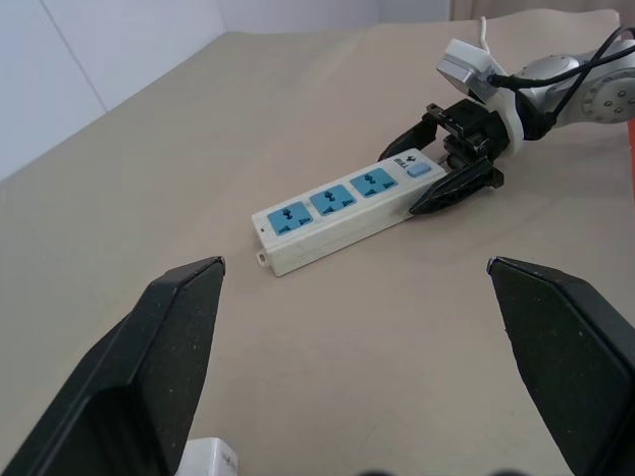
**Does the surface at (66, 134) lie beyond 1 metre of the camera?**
No.

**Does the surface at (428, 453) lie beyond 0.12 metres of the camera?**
Yes.

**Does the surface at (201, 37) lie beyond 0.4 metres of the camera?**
Yes.

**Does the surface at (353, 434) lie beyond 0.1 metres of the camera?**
Yes.

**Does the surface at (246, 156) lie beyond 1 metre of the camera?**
No.

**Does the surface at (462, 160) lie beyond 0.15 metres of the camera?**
Yes.

